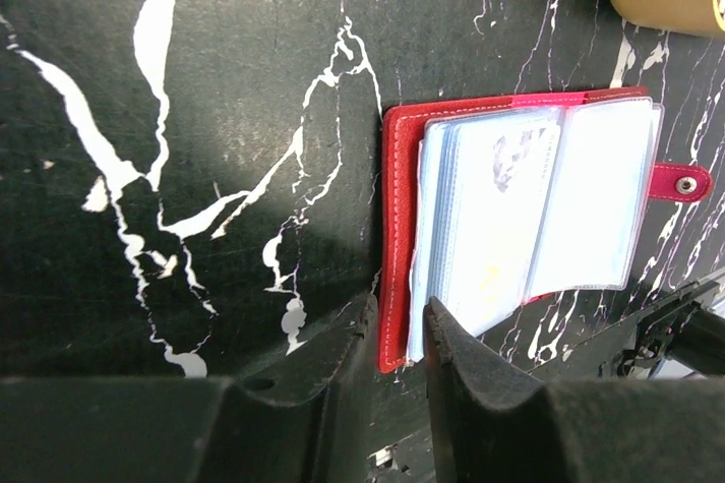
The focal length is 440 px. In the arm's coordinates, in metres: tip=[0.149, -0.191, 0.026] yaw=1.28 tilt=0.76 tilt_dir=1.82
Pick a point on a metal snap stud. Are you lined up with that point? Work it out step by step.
Metal snap stud: at (686, 183)
Where the gripper would land if lowered vertically: (379, 287)
Error right in the image ≈ 0.181 m
Error up in the image ≈ 0.005 m
Image right, in the arm's axes = (cos(yaw), sin(yaw)) = (cos(1.28), sin(1.28)) = (0.287, 0.958)
Image up, in the arm's axes = (-sin(yaw), cos(yaw)) = (-0.958, 0.287)
Move = error right × image right + error up × image up = 0.181 × (0.287, 0.958) + 0.005 × (-0.958, 0.287) = (0.047, 0.175) m
New position = tip + move = (0.149, -0.191) + (0.047, 0.175) = (0.196, -0.016) m
Length of the move = √(0.047² + 0.175²) = 0.181 m
Lined up (within 0.02 m)? 0.181 ≥ 0.02, so no
